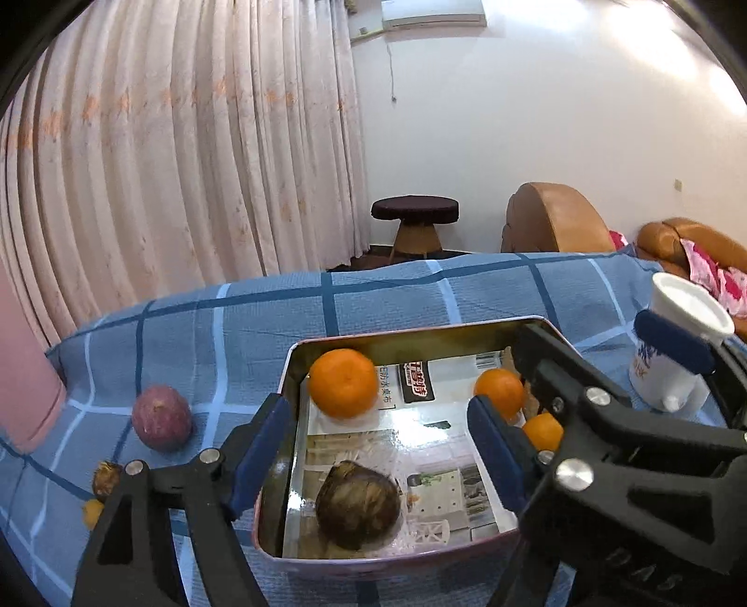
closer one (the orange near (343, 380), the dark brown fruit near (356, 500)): dark brown fruit
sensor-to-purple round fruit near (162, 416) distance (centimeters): 15.0
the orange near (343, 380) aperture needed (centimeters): 4.6
